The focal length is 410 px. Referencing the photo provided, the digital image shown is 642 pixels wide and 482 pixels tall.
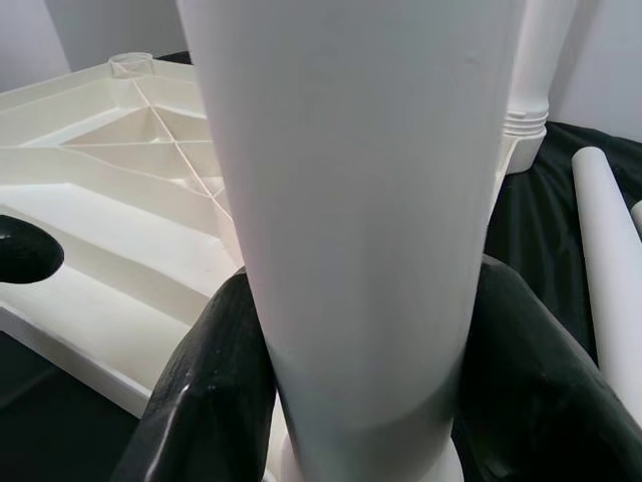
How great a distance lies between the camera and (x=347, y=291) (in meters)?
0.053

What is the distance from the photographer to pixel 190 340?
6.2 cm

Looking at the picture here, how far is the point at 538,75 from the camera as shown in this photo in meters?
0.414

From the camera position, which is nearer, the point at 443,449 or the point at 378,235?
the point at 378,235

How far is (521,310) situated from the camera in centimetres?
6.0

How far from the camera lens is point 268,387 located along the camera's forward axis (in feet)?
0.215

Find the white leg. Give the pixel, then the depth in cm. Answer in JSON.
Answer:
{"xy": [351, 201], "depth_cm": 5.0}

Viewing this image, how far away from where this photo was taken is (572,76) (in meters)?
0.520

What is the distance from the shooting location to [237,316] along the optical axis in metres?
0.063

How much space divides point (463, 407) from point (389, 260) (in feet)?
0.109

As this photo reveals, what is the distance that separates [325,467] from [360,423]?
0.056ft

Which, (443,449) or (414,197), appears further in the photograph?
(443,449)

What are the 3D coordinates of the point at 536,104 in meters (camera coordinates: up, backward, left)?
(0.139, -0.431, -0.228)

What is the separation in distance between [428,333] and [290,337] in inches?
0.78

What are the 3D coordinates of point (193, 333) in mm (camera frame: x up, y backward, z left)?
(-15, -63, 20)

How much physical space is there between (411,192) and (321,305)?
19mm

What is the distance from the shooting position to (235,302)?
0.217ft
